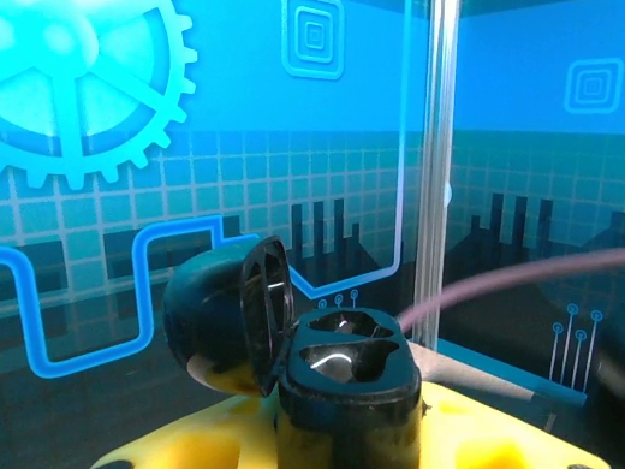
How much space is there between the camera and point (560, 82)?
0.691 m

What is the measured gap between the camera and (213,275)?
73mm

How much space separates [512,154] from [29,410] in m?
0.758

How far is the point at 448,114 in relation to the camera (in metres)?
0.835

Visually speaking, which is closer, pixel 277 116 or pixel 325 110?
pixel 277 116

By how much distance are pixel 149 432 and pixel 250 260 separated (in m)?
0.612

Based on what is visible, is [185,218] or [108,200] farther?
[185,218]

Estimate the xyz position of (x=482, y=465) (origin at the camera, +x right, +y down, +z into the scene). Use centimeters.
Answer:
(2.5, 3.3, 6.5)

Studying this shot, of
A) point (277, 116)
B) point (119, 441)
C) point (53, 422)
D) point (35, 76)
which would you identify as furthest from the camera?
point (277, 116)

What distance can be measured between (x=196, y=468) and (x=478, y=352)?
0.893 m

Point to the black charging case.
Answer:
(347, 374)

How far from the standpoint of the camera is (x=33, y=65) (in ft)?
1.527

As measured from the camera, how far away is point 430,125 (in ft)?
2.784

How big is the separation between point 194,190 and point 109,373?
23.8 centimetres

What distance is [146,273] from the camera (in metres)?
0.570

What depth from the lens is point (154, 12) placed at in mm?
529

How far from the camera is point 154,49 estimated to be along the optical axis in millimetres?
536

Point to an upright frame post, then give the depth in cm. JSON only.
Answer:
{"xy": [444, 134], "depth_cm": 84.3}

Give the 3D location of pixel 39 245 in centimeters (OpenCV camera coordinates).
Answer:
(-27.9, 1.2, 49.3)
